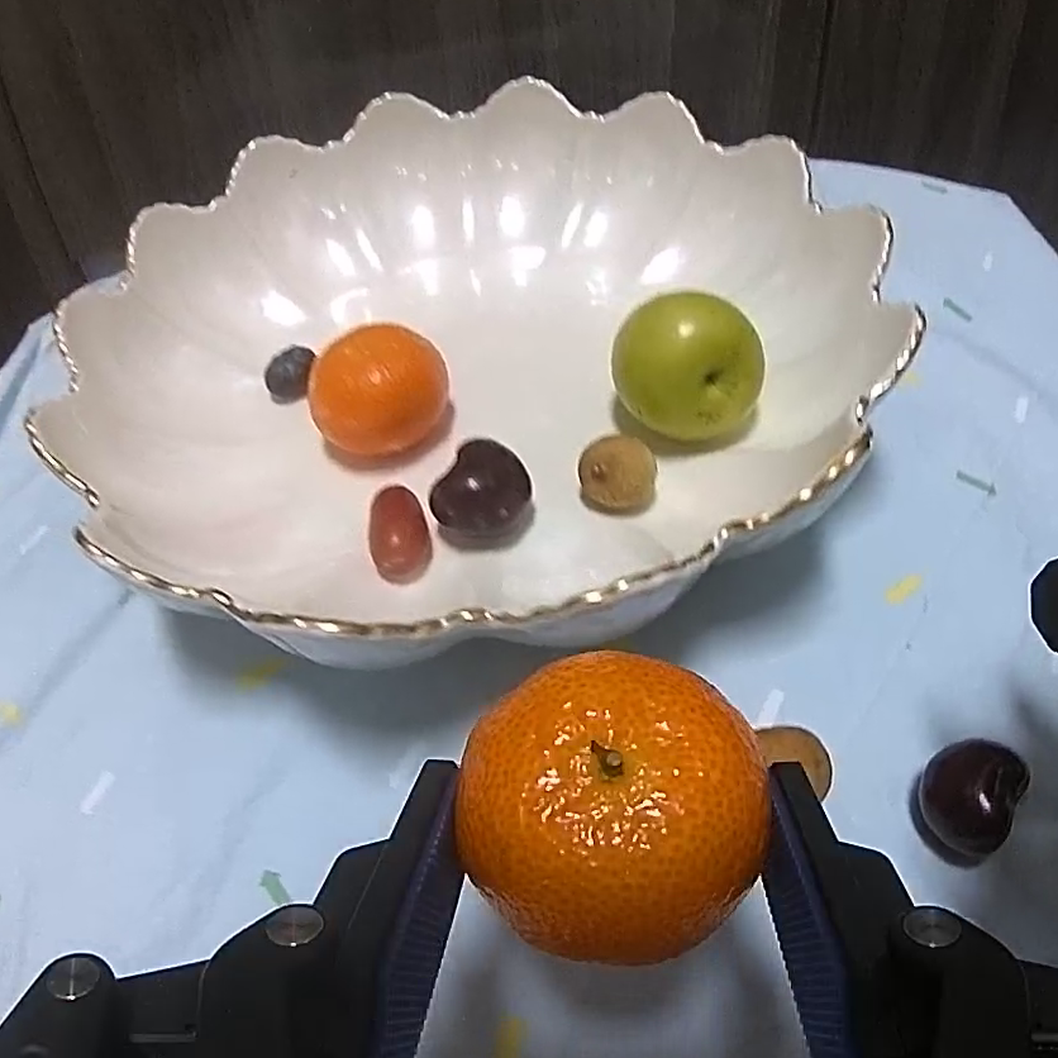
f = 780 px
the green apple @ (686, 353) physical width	0.047 m
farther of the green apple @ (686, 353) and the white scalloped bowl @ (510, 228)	the white scalloped bowl
